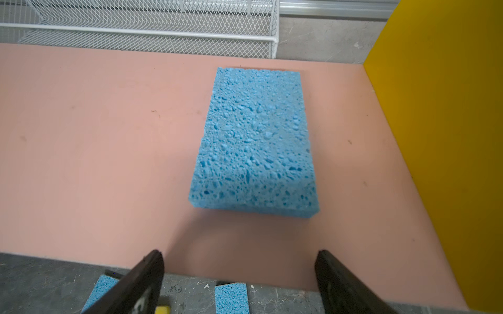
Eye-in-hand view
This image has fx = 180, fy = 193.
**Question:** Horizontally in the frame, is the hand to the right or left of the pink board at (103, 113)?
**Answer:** right

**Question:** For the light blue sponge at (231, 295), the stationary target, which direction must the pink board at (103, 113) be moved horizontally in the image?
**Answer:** right

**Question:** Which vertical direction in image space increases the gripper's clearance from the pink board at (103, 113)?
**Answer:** down

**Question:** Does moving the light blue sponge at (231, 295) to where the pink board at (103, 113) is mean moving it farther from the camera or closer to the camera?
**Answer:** closer

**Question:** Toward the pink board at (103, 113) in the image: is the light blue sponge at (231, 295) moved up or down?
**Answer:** up

